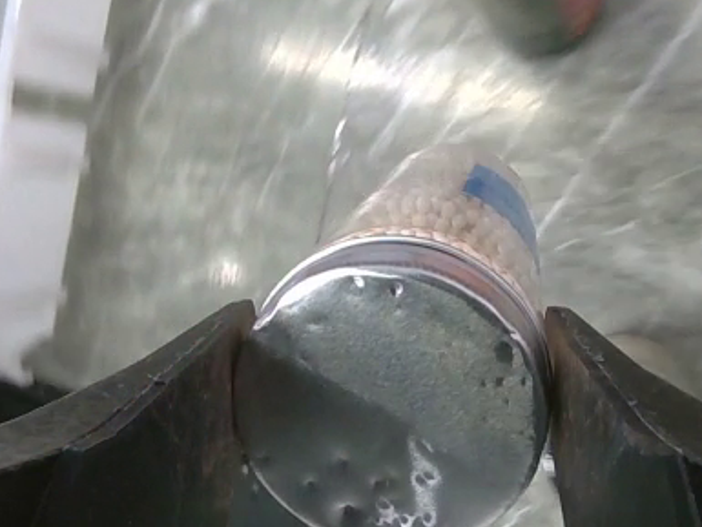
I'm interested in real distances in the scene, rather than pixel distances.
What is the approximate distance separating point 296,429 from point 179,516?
0.03m

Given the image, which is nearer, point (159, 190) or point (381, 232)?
point (381, 232)

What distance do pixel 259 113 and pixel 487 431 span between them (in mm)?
352

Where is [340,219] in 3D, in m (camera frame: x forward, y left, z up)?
(0.427, 0.006, 0.026)

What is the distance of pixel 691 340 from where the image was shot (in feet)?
1.17

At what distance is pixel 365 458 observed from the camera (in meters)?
0.13

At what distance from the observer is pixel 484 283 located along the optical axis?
0.413ft

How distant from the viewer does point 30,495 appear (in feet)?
0.23

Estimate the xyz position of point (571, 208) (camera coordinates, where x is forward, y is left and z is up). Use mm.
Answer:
(375, -119, 29)

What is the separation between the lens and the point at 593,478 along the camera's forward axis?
0.10 metres

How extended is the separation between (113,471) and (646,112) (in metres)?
0.34

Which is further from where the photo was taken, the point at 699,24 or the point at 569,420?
the point at 699,24

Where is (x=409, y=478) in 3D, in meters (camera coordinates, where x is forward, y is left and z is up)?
(0.130, -0.011, -0.039)

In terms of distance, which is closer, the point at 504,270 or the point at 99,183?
the point at 504,270

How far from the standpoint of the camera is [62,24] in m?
0.44

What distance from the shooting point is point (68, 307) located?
0.51m

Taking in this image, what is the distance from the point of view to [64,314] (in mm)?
510

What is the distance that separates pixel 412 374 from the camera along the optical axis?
0.407 ft

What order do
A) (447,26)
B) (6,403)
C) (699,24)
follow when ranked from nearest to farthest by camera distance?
(699,24), (447,26), (6,403)

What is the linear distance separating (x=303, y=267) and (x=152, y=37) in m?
0.39

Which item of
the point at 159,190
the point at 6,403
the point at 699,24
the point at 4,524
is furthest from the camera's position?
the point at 6,403

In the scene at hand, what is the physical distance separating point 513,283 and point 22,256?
1.329 ft
